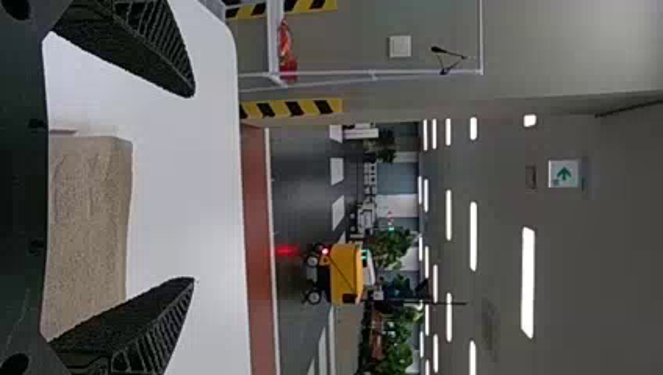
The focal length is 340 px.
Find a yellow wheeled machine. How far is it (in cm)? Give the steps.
Position in the image: (346, 274)
Edges: (339, 244), (339, 305)
Size in pixels = 305 - 244 = 61 px
True size ≈ 79.3 cm
Depth = focal length · true size / size in pixels = 340 · 79.3 / 61 = 442.0 cm
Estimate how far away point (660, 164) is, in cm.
201.6
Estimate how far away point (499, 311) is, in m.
4.991
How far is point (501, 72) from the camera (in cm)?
192.7
